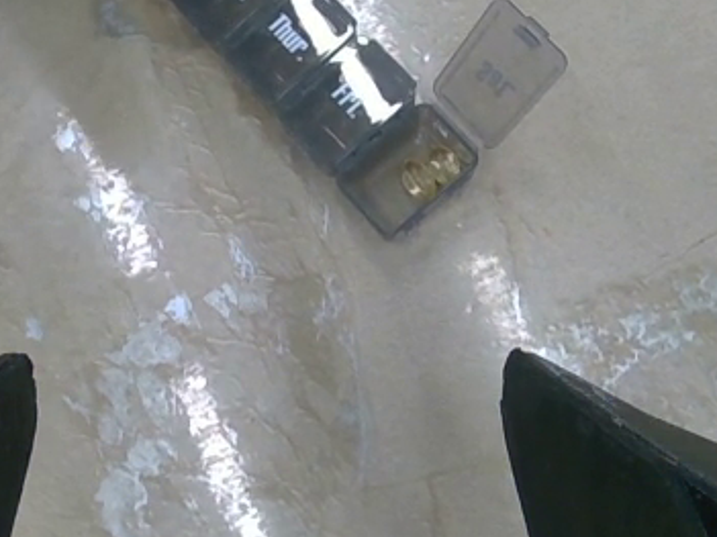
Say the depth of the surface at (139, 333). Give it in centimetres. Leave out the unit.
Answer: 27.1
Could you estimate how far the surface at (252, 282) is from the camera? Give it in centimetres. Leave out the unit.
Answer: 27.1
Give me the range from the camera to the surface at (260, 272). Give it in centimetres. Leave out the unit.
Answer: 27.1
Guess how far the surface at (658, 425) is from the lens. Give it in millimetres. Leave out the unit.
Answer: 111
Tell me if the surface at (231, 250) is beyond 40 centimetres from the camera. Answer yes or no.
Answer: No
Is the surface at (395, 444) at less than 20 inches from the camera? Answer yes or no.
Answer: Yes
